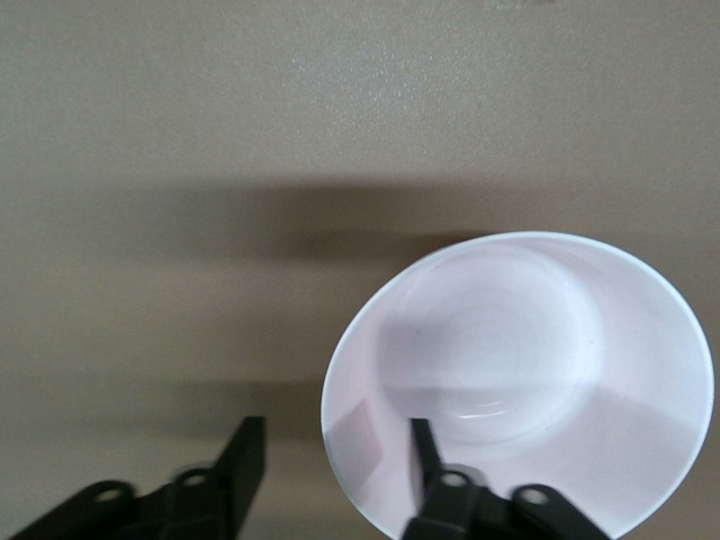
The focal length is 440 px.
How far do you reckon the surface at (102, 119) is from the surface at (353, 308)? approx. 4.3 inches
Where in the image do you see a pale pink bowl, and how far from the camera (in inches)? (529, 360), 6.5 inches
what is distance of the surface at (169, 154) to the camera approx. 5.9 inches
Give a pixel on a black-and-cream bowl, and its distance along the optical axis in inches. I can't find the black-and-cream bowl in this picture.
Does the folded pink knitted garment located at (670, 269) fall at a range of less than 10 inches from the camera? I don't see the folded pink knitted garment anywhere in the frame.
